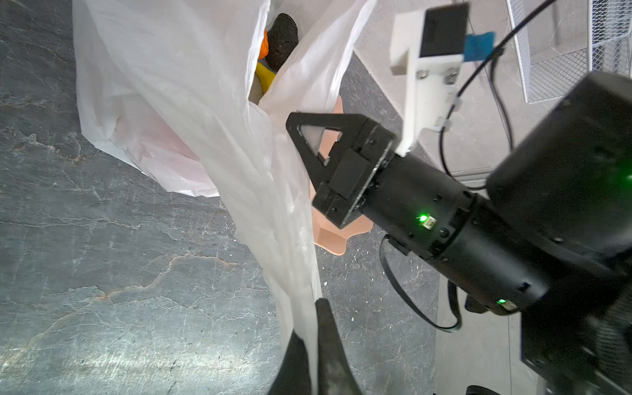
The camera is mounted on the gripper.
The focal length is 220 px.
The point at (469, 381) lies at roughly 0.703 m from the camera.
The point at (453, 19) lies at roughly 0.134 m from the camera.
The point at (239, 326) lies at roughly 0.304 m from the camera.
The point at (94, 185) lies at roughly 0.223 m from the camera.
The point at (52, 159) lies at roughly 0.206 m from the camera.
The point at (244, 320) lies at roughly 0.309 m from the camera.
